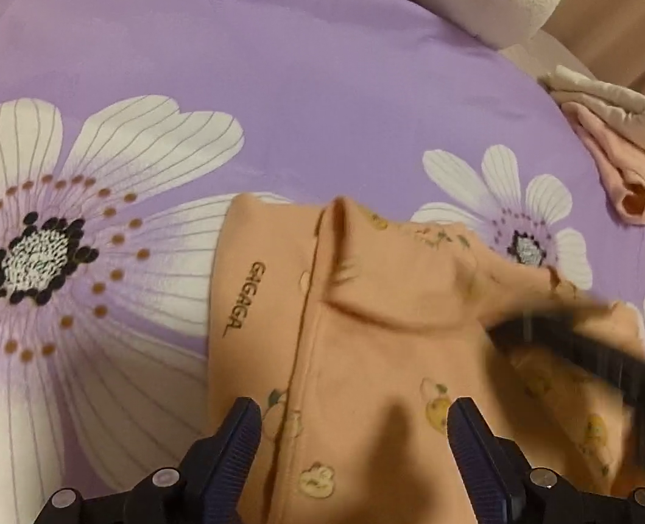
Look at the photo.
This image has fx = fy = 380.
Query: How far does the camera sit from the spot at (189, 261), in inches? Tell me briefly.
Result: Looks like 6.3 inches.
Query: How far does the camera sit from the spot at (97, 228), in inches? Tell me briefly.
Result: Looks like 5.8 inches.
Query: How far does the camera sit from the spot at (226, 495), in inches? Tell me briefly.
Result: Looks like 3.1 inches.
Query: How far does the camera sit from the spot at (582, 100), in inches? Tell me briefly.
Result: Looks like 16.5 inches.
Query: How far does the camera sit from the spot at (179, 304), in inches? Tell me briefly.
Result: Looks like 5.8 inches.
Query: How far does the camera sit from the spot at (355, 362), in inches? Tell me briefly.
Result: Looks like 5.8 inches.
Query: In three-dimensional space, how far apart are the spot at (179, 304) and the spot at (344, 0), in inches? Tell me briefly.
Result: Around 12.1 inches.
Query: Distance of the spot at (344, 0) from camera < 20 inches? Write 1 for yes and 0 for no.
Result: 1
